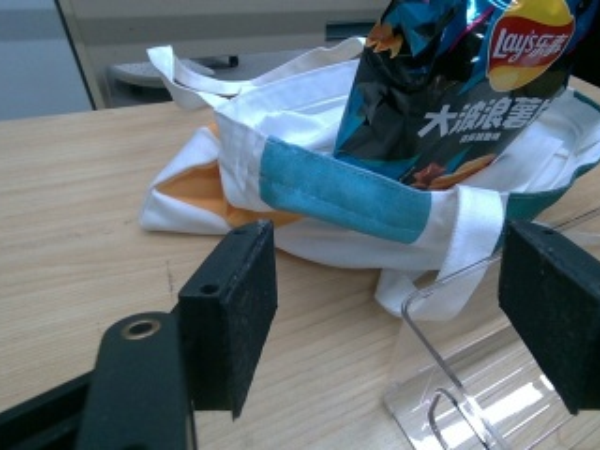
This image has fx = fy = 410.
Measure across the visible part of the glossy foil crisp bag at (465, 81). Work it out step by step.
Physical size ≈ 12.6 cm
Endpoints: (365, 51), (548, 106)
Size in pixels = √((548 − 365)² + (106 − 51)²) = 191 px
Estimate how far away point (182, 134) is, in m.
0.417
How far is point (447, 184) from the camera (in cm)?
29.6
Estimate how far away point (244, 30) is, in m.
1.345
